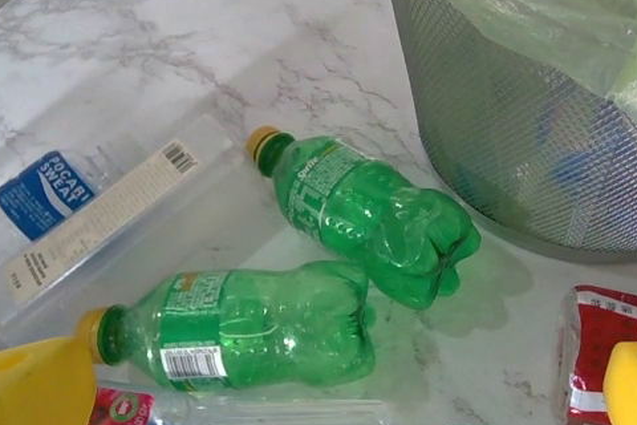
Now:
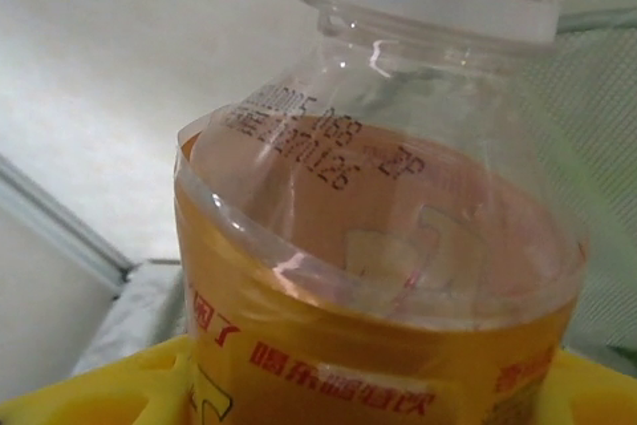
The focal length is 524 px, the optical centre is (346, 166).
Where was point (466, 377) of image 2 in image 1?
moved
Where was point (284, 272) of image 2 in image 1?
moved
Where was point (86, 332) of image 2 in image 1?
out of view
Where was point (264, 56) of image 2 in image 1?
out of view
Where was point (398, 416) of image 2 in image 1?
moved
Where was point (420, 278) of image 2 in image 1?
moved
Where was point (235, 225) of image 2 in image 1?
moved
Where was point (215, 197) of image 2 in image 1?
moved
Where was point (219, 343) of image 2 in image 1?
on the gripper
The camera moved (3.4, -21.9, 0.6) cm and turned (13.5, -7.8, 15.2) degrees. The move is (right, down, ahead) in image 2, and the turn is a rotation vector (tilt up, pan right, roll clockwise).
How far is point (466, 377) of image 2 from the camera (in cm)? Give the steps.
Match in image 1: it moved, so can't triangulate
Depth ≈ 5.8 cm
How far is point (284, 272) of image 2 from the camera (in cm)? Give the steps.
Match in image 1: it moved, so can't triangulate
Depth ≈ 5.8 cm
